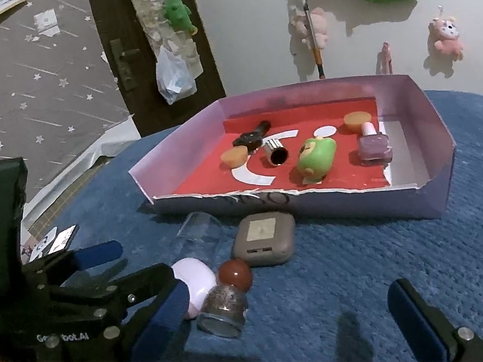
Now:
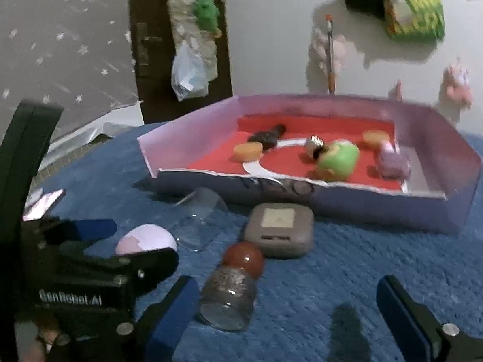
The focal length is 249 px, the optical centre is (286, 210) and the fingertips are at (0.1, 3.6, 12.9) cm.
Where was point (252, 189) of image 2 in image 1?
[236, 204]
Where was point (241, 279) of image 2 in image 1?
[230, 295]
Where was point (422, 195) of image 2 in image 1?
[393, 188]
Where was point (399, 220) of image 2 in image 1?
[378, 212]
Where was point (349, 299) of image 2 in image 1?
[330, 298]
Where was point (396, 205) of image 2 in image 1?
[371, 200]
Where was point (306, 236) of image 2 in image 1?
[288, 243]
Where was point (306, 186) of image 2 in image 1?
[281, 196]
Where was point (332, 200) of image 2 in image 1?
[310, 203]
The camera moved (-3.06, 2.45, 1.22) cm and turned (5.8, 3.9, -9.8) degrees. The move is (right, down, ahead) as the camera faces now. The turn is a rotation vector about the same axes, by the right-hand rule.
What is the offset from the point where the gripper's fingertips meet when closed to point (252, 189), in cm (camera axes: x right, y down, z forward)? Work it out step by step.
In image 1: (236, 204)
Lens distortion: small
Without the rotation = (236, 204) rotated by (-5.8, -3.9, 9.8) degrees = (218, 219)
Shift in x = 218 - 252 = -34 px
Pixels from centre = 218 - 286 = -68 px
Depth = (focal length * move right - pixels from centre * move ahead) / shift = (249 * (-3.06) - (-68) * 1.22) / (-34) = (-761.94 - (-82.96)) / (-34) = -678.98 / (-34) = 20.0 cm
Right of the camera = (x - centre x) * depth / focal length = (252 - 286) * 20.0 / 249 = -2.7 cm
Down from the camera = (y - centre y) * depth / focal length = (189 - 210) * 20.0 / 249 = -1.7 cm
From the fingertips = (right, down, depth) - fingertips = (-2.7, -1.7, 20.0) - (0.1, 3.6, 12.9) = (-2.8, -5.3, 7.1) cm
Between the fingers? no
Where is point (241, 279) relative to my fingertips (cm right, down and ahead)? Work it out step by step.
In image 1: (230, 295)
Lens distortion: too large to triangulate
Estimated depth ≈ 13.0 cm
Right of the camera = (x - centre x) * depth / focal length = (241 - 286) * 13.0 / 249 = -2.3 cm
Down from the camera = (y - centre y) * depth / focal length = (279 - 210) * 13.0 / 249 = 3.6 cm
From the fingertips = (right, down, depth) - fingertips = (-2.3, 3.6, 13.0) - (0.1, 3.6, 12.9) = (-2.4, 0.0, 0.1) cm
Between the fingers? maybe
